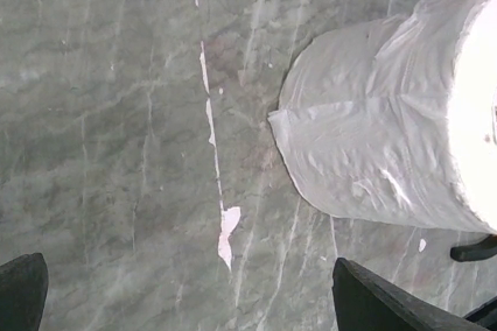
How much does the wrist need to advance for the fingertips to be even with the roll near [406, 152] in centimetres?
Around 7.3 cm to go.

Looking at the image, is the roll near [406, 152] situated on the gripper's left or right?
For the roll near [406, 152], it's right.

